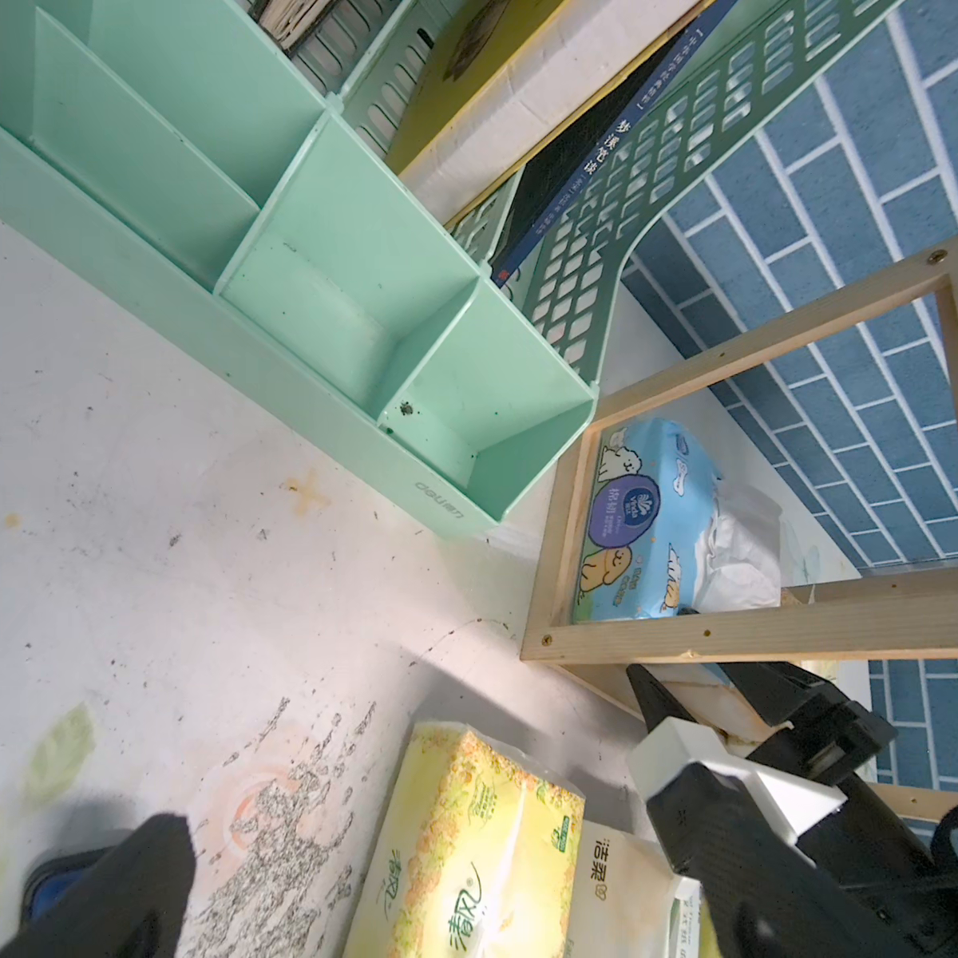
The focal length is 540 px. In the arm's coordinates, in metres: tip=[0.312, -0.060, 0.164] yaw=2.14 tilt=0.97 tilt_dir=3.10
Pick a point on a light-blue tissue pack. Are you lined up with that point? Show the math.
Light-blue tissue pack: at (641, 514)
Where the gripper would land if lowered straight down: (190, 739)
Offset right in the image ≈ 0.221 m
Offset up in the image ≈ 0.107 m
Image right, in the arm's axes = (cos(yaw), sin(yaw)) = (cos(2.14), sin(2.14)) = (-0.539, 0.842)
Image up, in the arm's axes = (-sin(yaw), cos(yaw)) = (-0.842, -0.539)
Move = offset right * image right + offset up * image up = 0.221 * (-0.539, 0.842) + 0.107 * (-0.842, -0.539) = (-0.209, 0.128) m
New position = tip + move = (0.312, -0.060) + (-0.209, 0.128) = (0.103, 0.068) m
Length of the move = sqrt((-0.209)^2 + 0.128^2) = 0.245 m
Lined up (within 0.02 m)? 0.245 >= 0.02, so no
